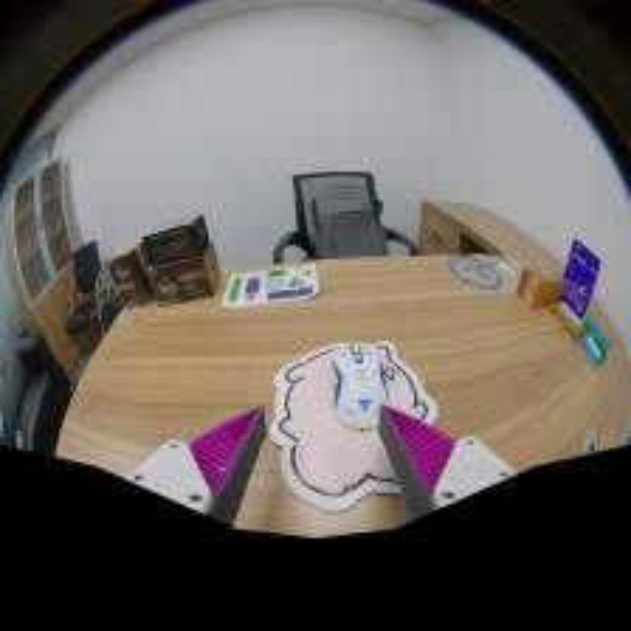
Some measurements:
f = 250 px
Compare the depth of the spot at [356, 204] and the spot at [308, 305]; which is closer to the camera?
=> the spot at [308, 305]
Is the distance from the camera to the spot at [443, 198] smaller than the distance from the camera to the spot at [209, 249]? Answer yes or no.
=> no
Say which is more distant from the camera: the spot at [516, 274] or the spot at [254, 209].
=> the spot at [254, 209]
